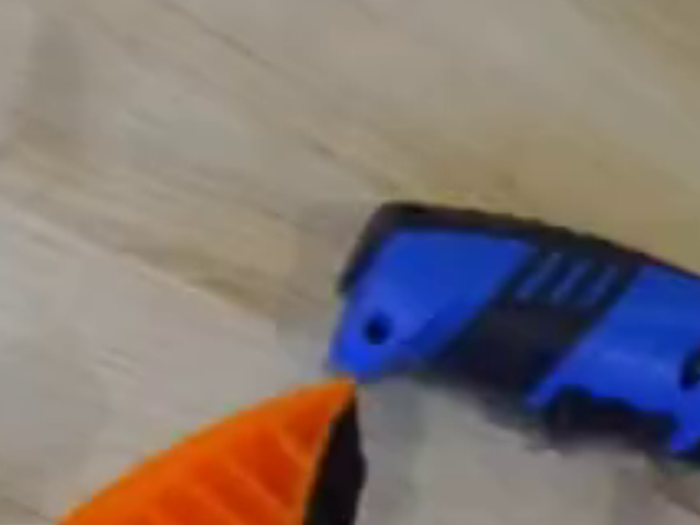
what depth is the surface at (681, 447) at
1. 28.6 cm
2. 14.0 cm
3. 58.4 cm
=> 1. 28.6 cm
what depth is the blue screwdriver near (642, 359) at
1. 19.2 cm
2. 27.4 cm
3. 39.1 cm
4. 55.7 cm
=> 2. 27.4 cm
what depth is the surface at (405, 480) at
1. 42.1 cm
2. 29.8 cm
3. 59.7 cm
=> 2. 29.8 cm
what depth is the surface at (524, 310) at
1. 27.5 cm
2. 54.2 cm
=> 1. 27.5 cm
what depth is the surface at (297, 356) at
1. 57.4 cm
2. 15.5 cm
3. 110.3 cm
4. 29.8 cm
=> 4. 29.8 cm
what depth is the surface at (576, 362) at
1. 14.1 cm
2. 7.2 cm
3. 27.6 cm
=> 3. 27.6 cm
